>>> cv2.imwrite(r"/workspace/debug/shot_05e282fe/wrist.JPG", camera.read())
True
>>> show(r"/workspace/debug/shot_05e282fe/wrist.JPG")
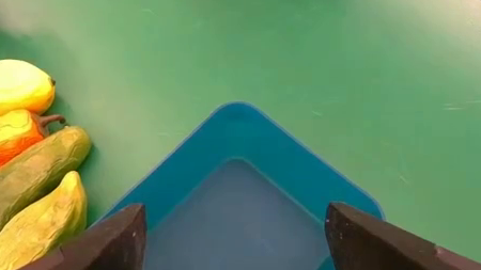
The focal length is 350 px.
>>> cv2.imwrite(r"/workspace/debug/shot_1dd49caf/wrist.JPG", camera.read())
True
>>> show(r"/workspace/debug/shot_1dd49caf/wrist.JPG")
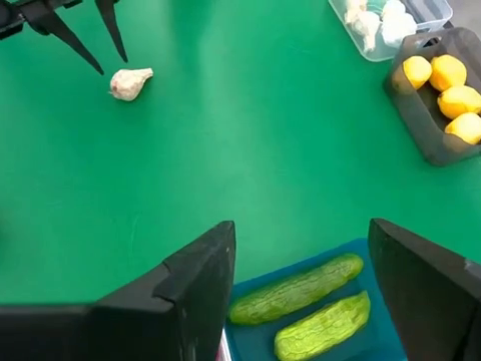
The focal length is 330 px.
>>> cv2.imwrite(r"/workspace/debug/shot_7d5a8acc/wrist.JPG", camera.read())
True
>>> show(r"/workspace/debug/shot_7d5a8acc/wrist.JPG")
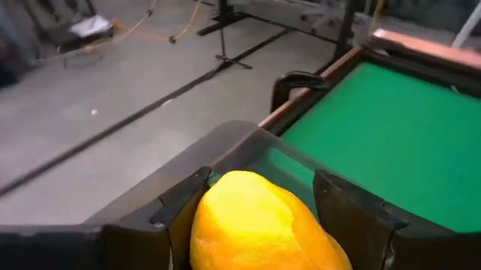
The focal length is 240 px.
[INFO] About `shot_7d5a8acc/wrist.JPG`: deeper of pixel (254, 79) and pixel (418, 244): pixel (254, 79)
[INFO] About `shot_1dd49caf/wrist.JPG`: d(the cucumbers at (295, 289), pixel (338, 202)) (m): 0.149
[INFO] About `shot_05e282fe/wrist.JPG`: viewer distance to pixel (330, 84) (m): 0.340
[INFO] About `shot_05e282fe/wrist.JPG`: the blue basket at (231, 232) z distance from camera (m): 0.265
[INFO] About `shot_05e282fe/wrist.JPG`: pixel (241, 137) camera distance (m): 0.271
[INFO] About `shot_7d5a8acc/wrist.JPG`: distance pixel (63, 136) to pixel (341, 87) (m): 1.727
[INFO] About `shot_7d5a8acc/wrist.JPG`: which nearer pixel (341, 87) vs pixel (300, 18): pixel (341, 87)
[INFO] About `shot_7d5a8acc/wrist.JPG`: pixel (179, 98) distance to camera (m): 1.723
